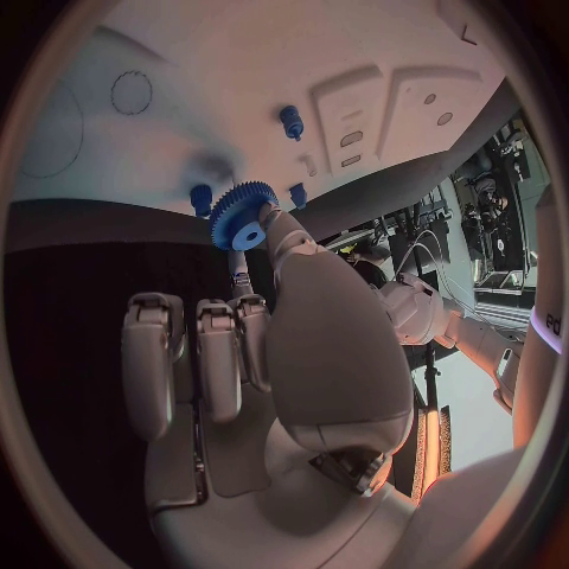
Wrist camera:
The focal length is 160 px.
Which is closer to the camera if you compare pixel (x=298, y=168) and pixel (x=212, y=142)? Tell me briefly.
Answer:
Pixel (x=212, y=142) sits closer.
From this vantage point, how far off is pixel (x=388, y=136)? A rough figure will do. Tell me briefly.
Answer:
It's 118 millimeters away.
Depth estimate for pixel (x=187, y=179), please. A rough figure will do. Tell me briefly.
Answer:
Roughly 116 millimeters from the viewpoint.
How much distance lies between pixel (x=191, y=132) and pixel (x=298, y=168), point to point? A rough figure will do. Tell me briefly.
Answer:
Straight line: 118 millimeters.
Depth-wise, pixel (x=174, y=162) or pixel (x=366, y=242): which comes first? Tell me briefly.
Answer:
Pixel (x=174, y=162), by the look of it.
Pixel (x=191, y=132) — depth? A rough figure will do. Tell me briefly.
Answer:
The depth is 78 millimeters.
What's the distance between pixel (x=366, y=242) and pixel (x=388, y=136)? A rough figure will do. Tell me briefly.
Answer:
About 1691 millimeters.
